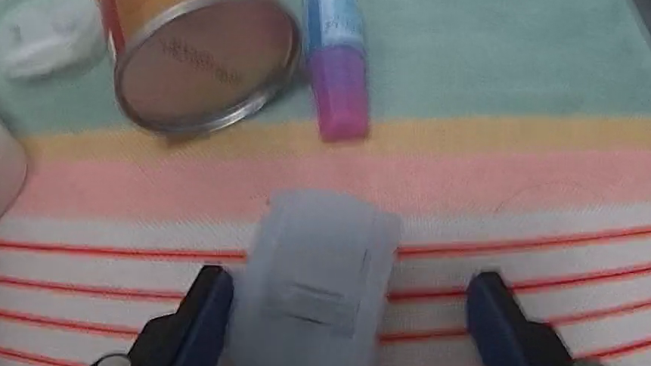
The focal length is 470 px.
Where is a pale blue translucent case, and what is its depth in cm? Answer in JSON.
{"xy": [316, 303], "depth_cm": 11.3}
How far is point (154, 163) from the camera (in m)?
0.14
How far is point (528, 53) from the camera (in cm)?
16.5
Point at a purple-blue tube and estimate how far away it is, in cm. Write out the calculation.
Location: (335, 57)
Endpoints: (306, 62), (366, 57)
Size in the image = √((366 − 306)² + (62 − 57)²) = 60 px
Real size ≈ 1.9 cm
Distance from the camera = focal length × real size ÷ size in the image = 470 × 1.9 ÷ 60 = 14.9 cm
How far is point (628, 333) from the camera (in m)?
0.12
